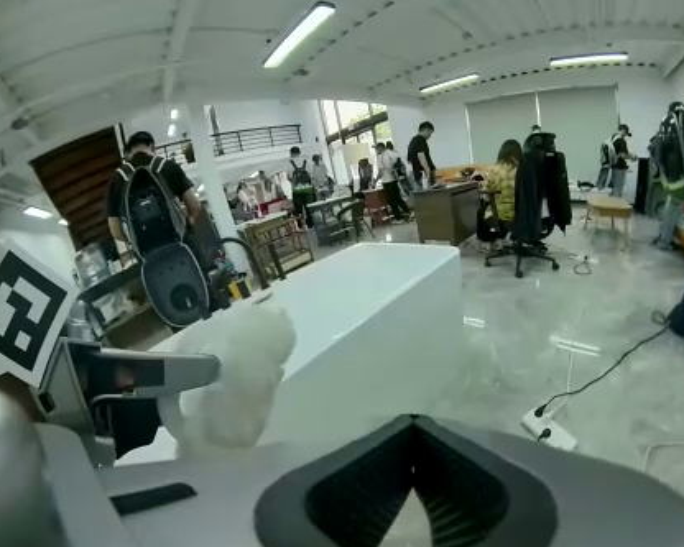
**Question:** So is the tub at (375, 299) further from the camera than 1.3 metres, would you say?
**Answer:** no

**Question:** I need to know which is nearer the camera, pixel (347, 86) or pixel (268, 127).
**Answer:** pixel (347, 86)

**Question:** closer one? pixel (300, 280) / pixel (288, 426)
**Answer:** pixel (288, 426)

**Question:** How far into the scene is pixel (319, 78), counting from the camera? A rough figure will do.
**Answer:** roughly 3.72 metres

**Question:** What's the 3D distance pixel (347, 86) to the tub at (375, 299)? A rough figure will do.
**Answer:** roughly 4.94 metres

